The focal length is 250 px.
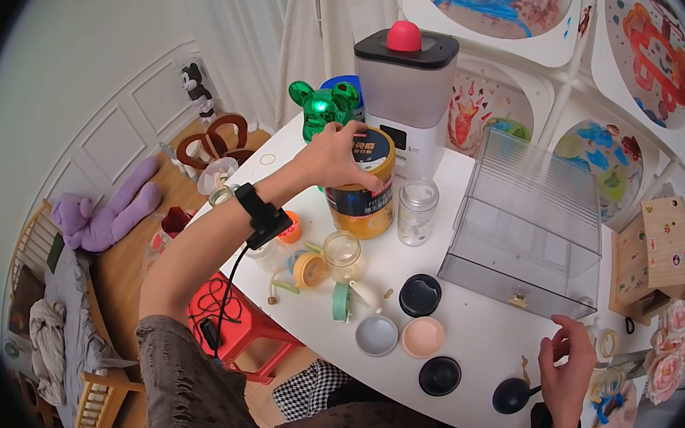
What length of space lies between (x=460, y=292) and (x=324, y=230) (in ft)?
1.04

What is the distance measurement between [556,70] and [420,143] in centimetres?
42.1

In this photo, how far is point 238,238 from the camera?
27.2 centimetres

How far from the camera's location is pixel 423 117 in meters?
0.45

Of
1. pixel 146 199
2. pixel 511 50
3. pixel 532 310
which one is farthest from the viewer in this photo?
pixel 146 199

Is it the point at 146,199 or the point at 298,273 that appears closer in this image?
the point at 298,273

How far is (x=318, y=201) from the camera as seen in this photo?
1.912ft

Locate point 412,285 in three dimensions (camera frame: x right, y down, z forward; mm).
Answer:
(127, 132, 435)

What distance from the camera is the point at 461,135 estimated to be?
2.382ft

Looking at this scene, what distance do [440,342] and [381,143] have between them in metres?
0.35

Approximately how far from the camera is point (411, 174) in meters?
0.53

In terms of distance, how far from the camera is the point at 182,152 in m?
1.12

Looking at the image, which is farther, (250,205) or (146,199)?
(146,199)

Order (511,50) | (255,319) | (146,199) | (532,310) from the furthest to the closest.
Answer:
(146,199)
(255,319)
(511,50)
(532,310)

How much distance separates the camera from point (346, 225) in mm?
473

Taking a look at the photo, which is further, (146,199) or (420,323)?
(146,199)

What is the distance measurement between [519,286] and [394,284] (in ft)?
0.79

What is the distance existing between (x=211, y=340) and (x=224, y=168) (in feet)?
2.44

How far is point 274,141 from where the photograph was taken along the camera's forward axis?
2.425 feet

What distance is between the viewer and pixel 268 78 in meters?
1.40

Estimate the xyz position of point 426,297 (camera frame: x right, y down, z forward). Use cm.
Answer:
(15.2, 15.5, 42.5)

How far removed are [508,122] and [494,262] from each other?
0.43m

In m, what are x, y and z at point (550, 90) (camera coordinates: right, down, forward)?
(0.540, -0.319, 0.425)
